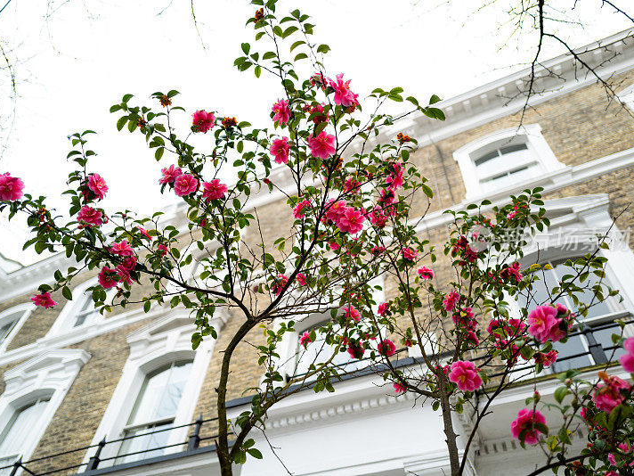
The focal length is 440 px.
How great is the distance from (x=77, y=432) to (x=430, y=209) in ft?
29.9

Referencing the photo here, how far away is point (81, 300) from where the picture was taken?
1448 centimetres

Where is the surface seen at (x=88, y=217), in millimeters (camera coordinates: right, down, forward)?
(-2128, -195, 4103)

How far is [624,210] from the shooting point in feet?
23.1

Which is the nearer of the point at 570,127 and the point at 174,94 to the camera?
the point at 174,94

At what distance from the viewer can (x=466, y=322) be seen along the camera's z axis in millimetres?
4470

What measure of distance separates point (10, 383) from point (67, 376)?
2.04 m

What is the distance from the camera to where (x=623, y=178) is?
8311 millimetres

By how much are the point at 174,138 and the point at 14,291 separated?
52.2ft

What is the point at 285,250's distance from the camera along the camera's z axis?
37.2 feet

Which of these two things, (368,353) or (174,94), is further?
(368,353)

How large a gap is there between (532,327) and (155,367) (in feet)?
31.0

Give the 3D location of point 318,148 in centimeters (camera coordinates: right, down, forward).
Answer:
(1, -79, 390)

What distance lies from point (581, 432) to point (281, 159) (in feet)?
16.0

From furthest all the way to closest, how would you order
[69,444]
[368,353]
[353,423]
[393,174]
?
1. [69,444]
2. [368,353]
3. [353,423]
4. [393,174]

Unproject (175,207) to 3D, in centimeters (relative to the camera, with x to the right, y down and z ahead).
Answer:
(-470, -102, 1471)

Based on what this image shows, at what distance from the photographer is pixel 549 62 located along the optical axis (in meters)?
10.9

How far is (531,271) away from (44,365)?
480 inches

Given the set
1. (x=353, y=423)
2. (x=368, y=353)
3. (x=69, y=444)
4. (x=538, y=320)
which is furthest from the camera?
(x=69, y=444)

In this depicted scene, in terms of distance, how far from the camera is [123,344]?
1134 cm

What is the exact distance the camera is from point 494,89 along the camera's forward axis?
37.4 ft

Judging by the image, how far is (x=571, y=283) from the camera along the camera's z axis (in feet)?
12.7

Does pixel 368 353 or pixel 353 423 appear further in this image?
pixel 368 353
